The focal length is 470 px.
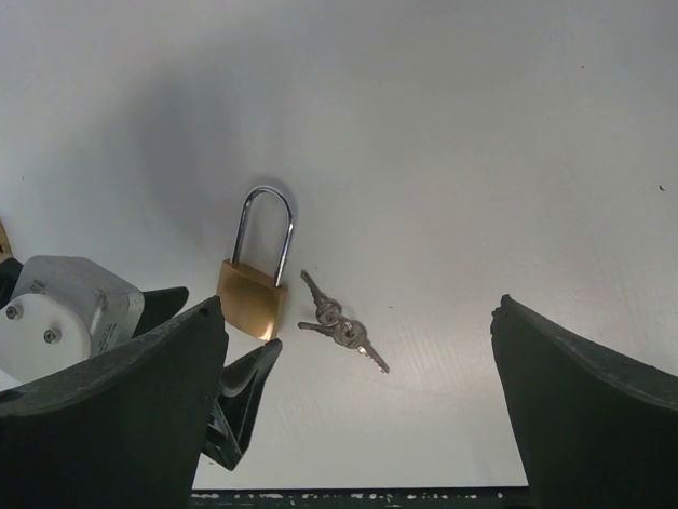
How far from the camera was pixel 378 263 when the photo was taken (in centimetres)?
31.1

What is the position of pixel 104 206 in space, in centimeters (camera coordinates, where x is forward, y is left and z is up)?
(42.5, 20.9, 4.2)

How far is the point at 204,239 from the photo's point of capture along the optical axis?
0.38 m

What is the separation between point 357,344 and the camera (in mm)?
332

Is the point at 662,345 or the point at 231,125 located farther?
the point at 231,125

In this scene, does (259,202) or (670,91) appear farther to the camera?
(259,202)

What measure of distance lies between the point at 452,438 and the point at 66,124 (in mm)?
414

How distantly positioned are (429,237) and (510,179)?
0.06m

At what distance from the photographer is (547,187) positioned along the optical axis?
251 mm

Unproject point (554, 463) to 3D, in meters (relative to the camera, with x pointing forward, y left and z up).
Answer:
(0.099, -0.047, -0.046)

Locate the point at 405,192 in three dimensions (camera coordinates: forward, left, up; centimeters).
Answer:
(29.0, -4.2, 3.8)

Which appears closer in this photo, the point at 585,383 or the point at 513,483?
the point at 585,383

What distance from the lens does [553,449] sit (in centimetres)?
9.9

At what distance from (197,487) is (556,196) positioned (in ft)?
1.40

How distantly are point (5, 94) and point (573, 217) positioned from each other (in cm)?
50.3

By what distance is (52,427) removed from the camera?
0.07m

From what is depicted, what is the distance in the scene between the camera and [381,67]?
0.28m

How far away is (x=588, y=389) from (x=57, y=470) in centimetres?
8.8

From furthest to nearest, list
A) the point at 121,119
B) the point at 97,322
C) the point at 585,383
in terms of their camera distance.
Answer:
the point at 121,119, the point at 97,322, the point at 585,383

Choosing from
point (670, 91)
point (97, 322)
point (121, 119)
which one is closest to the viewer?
point (97, 322)

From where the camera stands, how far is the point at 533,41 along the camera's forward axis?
23.6 cm

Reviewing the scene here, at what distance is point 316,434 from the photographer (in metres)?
0.37

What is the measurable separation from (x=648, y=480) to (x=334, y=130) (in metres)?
0.27
